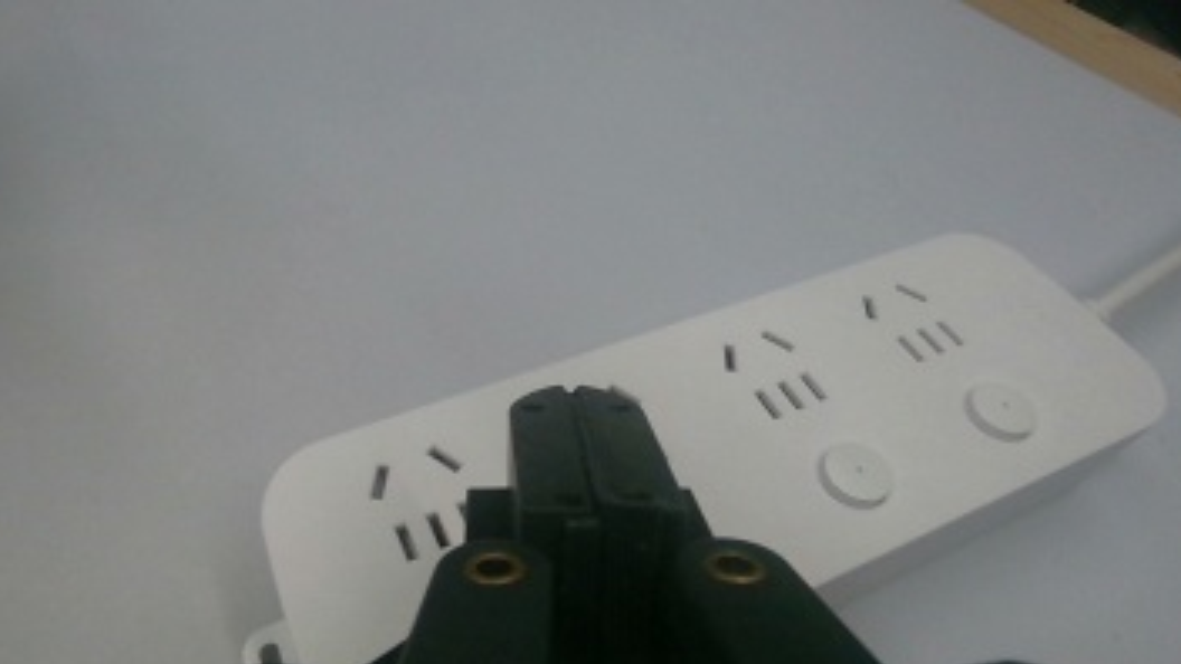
Pushing the power strip from its left side in the image, would it travel toward the middle or the edge of the photo?
the edge
If the camera pans steadily, which direction, left or right, makes the power strip drop out of view soonest?
left
